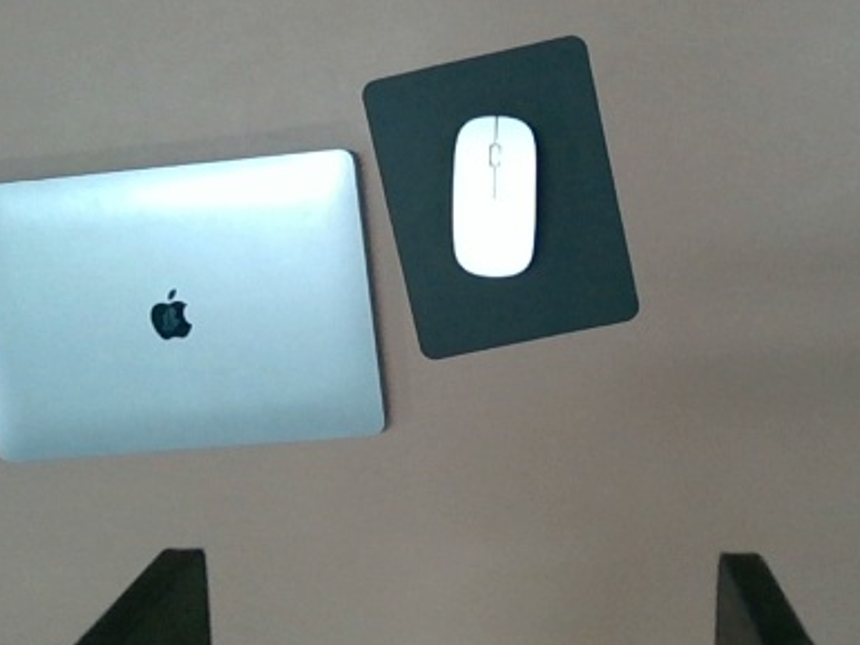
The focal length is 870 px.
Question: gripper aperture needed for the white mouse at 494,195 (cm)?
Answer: approx. 6.0 cm

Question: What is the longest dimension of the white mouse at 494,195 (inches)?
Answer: approx. 4.5 in

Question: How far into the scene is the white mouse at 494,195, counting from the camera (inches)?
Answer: approx. 24.0 in

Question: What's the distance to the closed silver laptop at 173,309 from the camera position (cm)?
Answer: approx. 64.1 cm

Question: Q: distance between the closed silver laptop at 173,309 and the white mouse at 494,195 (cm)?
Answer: approx. 25.5 cm

